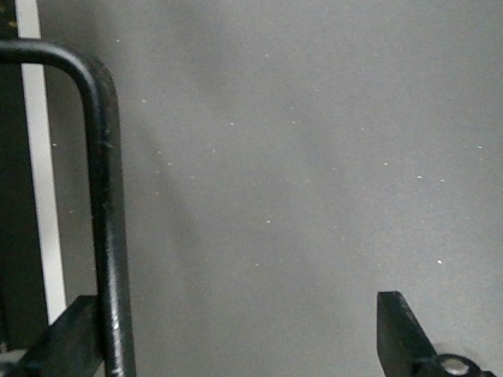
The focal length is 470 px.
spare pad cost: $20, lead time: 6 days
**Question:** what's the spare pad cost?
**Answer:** $20

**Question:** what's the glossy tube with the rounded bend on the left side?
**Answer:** a black bar handle

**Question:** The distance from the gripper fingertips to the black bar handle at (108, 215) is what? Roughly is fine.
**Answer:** 6 cm

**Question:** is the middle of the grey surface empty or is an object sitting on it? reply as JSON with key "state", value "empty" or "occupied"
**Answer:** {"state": "empty"}

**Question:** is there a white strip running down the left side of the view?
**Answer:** Yes, there's a white strip on the left.

